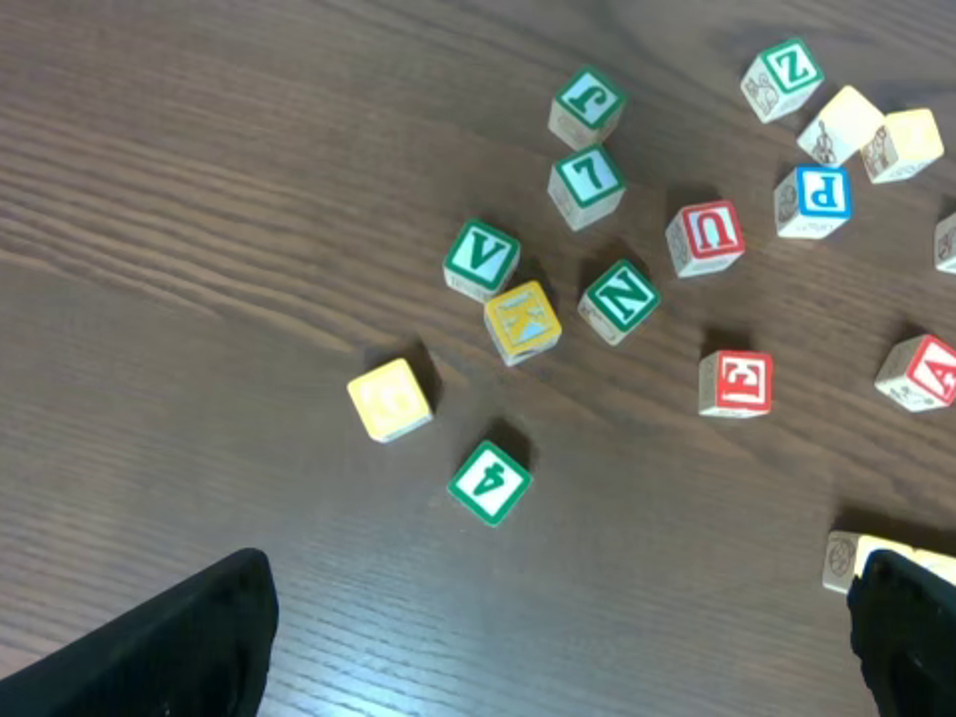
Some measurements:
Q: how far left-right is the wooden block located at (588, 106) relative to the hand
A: 0.6 inches right
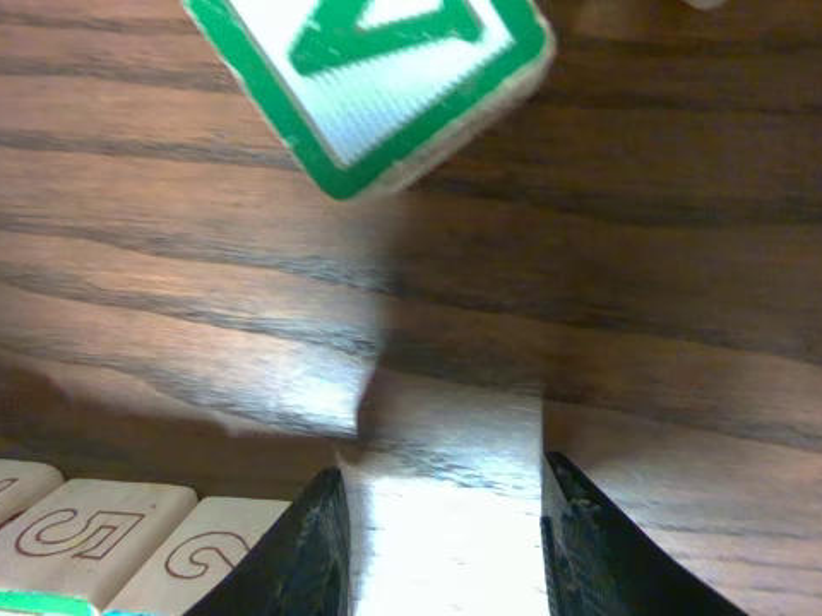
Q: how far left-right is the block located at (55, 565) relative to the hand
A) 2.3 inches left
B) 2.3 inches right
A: A
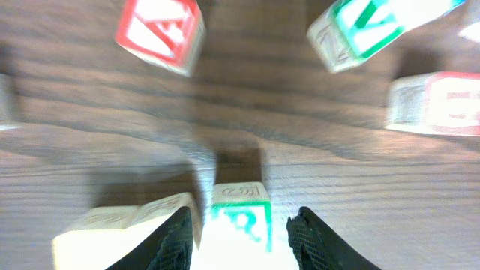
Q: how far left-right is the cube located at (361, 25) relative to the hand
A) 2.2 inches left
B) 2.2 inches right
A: B
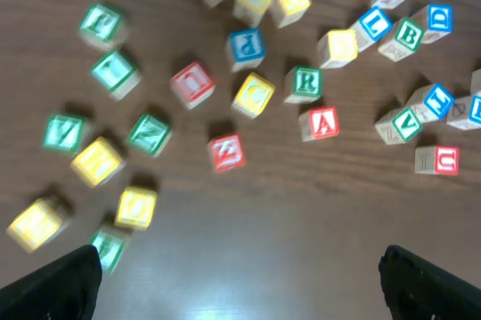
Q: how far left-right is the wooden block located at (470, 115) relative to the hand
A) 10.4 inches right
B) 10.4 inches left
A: A
